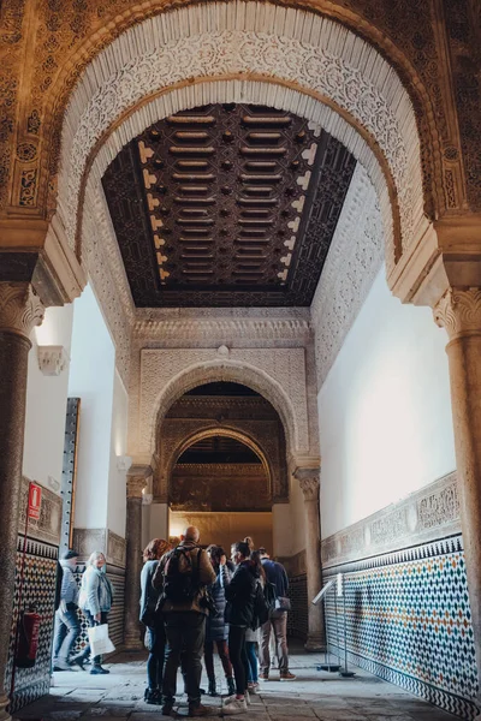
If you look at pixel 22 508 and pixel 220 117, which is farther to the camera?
pixel 220 117

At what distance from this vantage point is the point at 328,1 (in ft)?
14.7

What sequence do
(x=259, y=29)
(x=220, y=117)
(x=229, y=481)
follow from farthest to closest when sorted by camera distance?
(x=229, y=481) → (x=220, y=117) → (x=259, y=29)

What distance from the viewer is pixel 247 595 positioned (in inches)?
186

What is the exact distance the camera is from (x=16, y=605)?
15.0 feet

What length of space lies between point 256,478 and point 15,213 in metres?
15.2

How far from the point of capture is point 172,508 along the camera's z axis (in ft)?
59.9

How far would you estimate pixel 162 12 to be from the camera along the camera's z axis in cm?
448

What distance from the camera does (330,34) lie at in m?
4.54

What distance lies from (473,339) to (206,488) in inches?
591

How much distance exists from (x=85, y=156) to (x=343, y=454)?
4877mm

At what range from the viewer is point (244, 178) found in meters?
7.47

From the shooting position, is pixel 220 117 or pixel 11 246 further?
pixel 220 117

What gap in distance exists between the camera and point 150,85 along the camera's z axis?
4938mm

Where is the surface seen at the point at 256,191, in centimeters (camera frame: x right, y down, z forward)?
(18, -182, 776)

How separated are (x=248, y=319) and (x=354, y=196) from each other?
336 cm

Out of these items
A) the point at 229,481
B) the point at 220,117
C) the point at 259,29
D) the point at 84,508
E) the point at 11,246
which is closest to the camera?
the point at 11,246

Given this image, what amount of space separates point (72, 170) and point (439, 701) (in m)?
4.17

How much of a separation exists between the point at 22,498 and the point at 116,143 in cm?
251

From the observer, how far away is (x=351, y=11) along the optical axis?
446cm

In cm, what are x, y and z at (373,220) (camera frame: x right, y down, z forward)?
(126, -133, 684)

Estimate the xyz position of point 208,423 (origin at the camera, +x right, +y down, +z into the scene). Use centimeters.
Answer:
(-66, 130, 1480)
